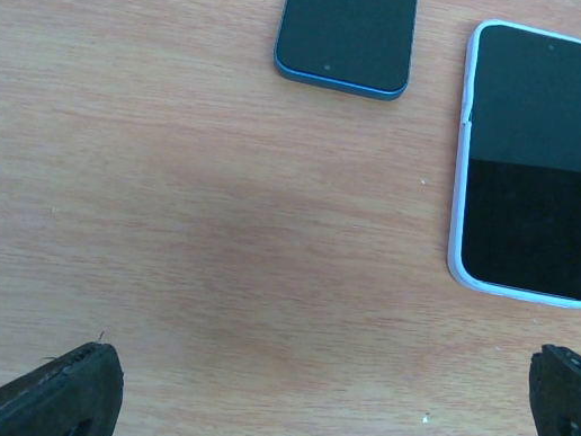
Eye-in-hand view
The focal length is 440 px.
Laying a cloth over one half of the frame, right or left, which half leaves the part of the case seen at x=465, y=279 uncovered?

Left.

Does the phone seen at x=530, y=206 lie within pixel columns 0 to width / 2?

No.

